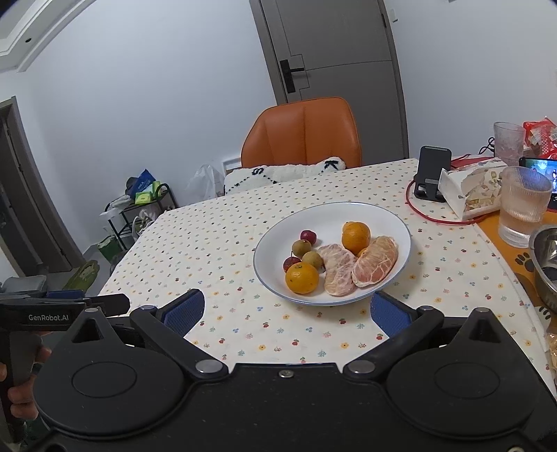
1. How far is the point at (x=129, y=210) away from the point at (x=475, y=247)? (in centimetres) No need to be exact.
The distance is about 227 centimetres.
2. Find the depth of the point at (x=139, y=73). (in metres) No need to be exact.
I'd say 1.48 metres.
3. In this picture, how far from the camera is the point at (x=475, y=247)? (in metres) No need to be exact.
Close to 0.30 metres.
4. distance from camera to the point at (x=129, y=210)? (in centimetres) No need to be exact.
I'd say 190 centimetres.
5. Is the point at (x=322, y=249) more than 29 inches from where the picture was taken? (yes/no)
No.
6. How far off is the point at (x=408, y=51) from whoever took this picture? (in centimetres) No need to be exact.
Looks like 120 centimetres.
